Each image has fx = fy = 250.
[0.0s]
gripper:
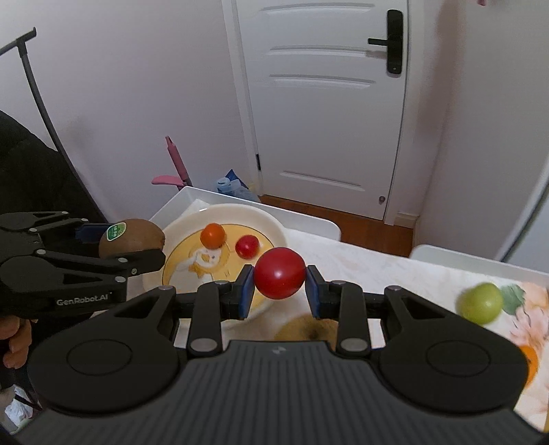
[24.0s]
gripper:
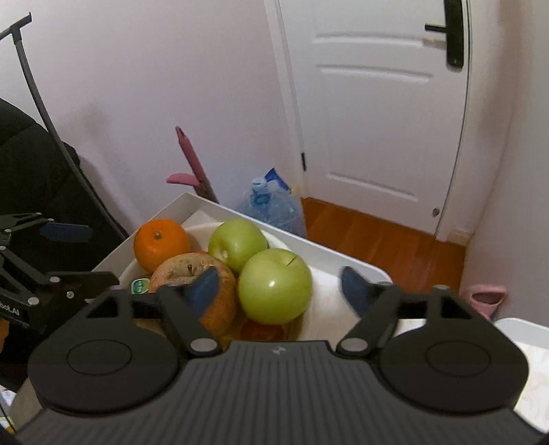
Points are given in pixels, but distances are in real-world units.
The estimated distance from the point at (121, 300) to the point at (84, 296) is 8 cm.
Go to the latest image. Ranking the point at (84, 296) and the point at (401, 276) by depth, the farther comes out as the point at (401, 276).
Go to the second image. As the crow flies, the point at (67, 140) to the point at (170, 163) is 37 cm.
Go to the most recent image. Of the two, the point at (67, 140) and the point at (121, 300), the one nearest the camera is the point at (121, 300).
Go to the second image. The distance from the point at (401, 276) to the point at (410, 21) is 105 cm.
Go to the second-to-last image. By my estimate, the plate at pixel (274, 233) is 35 cm from the camera.
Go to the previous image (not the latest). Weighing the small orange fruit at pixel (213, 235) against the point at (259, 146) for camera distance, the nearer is the small orange fruit at pixel (213, 235).
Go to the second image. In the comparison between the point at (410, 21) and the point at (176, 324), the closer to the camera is the point at (176, 324).
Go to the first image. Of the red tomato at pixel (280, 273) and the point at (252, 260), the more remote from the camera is the point at (252, 260).
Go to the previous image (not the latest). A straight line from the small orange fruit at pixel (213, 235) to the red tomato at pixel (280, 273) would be 23 cm long.
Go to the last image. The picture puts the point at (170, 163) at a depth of 79 cm.
